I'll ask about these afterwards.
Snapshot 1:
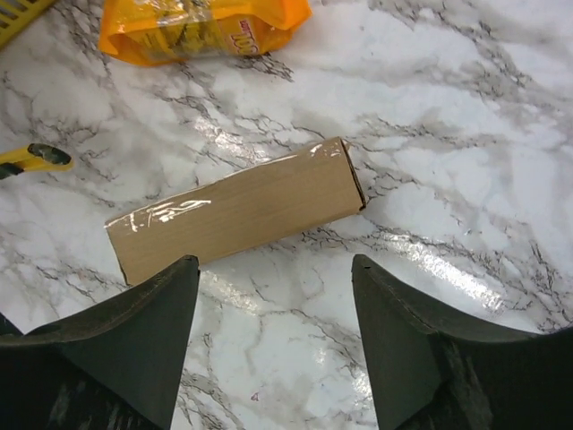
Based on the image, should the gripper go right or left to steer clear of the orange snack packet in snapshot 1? right
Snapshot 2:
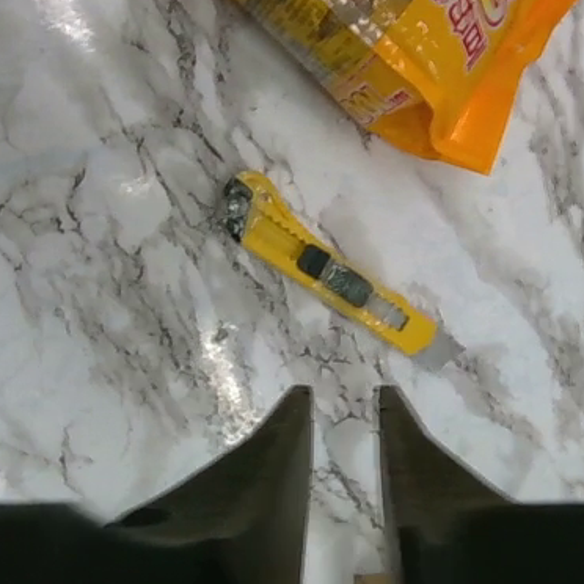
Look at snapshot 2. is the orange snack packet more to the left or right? right
